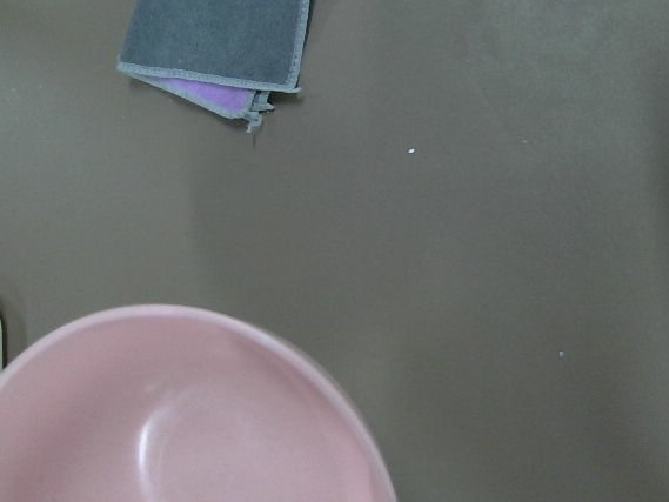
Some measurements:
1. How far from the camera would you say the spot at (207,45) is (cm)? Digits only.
35.4
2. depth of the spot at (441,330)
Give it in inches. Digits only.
11.9
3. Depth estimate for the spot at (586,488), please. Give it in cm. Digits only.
27.5
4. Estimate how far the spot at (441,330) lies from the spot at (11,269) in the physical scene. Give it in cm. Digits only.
32.8
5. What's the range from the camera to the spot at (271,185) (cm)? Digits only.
34.3
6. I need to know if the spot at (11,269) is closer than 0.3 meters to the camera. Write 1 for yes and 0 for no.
0
